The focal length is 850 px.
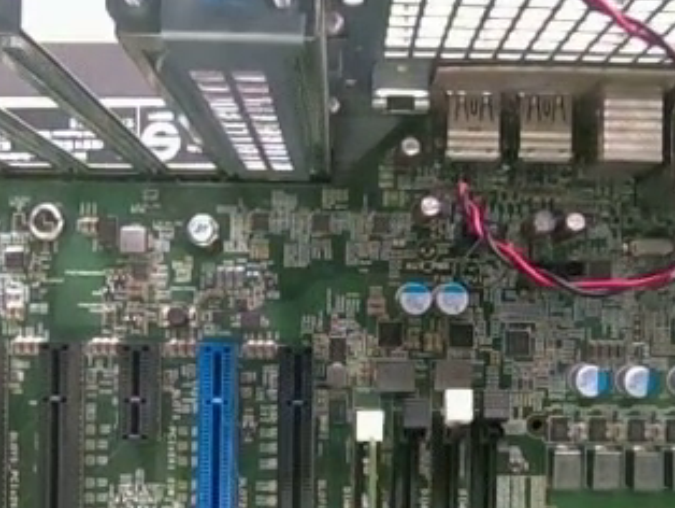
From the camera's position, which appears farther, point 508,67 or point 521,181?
point 521,181

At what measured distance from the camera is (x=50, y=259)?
225 millimetres

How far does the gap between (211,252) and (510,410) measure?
8.7 centimetres

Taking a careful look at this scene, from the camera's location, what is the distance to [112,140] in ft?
0.62

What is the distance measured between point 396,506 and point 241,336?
0.198ft

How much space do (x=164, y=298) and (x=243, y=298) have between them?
2.1cm

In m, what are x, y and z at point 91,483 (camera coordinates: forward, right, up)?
(0.219, -0.065, -0.060)

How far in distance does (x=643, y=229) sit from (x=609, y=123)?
4.0 centimetres

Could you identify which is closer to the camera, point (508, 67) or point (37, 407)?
point (508, 67)

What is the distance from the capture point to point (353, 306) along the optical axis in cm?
22.4

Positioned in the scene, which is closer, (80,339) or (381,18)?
(381,18)

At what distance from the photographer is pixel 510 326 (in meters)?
0.22

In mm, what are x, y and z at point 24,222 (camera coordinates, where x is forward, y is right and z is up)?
(226, -83, 8)

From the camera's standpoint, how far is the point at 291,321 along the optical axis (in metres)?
0.22

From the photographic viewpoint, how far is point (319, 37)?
12.3 cm

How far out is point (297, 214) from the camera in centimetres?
22.6

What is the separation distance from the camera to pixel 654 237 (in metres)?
0.23
